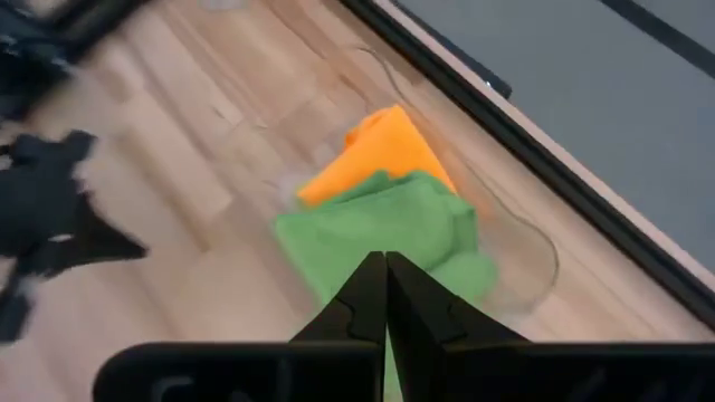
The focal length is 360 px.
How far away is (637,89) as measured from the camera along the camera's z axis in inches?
46.70

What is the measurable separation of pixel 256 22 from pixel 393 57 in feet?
0.611

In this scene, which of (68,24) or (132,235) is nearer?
(132,235)

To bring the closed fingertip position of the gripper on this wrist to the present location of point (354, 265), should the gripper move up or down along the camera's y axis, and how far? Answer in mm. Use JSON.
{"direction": "down", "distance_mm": 35}

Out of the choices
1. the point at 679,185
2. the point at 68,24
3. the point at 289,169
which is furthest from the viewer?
the point at 679,185

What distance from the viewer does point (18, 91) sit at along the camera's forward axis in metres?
0.460

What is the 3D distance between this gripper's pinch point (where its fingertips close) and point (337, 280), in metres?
0.198

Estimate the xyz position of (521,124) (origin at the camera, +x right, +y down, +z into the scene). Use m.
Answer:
(0.172, -0.082, 0.377)

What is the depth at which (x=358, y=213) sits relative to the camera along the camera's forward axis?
12.61 inches

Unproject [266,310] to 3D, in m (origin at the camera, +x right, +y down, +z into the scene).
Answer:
(-0.094, 0.112, 0.379)

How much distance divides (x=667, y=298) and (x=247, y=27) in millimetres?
546

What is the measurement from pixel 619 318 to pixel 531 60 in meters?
1.162

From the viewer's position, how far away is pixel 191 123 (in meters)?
0.441

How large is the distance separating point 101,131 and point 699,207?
1.495m

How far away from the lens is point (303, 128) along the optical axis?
421 mm

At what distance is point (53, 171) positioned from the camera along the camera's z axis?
27.6 centimetres

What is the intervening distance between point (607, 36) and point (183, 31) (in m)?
1.383

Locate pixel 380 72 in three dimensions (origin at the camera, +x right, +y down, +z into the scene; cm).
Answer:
(2.8, -15.4, 42.4)

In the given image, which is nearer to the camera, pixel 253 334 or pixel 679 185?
pixel 253 334

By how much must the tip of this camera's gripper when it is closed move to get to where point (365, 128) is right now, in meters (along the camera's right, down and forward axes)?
(-0.001, -0.090, 0.239)

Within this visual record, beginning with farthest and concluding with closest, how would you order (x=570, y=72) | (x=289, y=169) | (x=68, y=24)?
(x=570, y=72), (x=68, y=24), (x=289, y=169)

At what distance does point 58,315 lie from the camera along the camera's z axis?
40.7cm

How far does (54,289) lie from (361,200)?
380mm

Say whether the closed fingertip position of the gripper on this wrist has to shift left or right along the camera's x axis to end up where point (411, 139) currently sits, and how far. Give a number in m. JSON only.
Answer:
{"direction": "right", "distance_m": 0.039}

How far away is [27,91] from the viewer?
46.4 cm

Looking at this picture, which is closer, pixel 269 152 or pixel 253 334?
pixel 253 334

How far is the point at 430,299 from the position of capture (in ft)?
0.246
